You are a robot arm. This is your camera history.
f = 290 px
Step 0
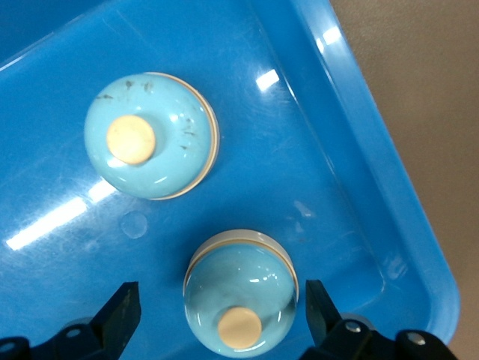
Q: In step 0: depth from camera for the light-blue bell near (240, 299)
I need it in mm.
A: 131 mm
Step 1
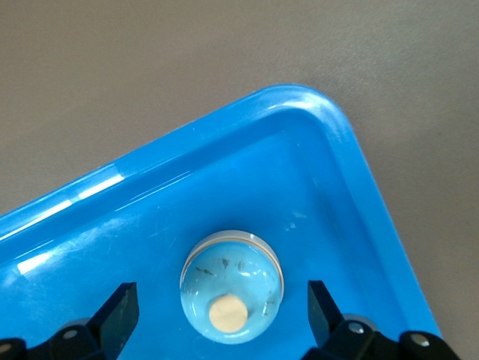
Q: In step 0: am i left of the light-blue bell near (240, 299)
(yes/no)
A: Yes
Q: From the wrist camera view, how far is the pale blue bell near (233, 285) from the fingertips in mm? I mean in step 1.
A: 14 mm
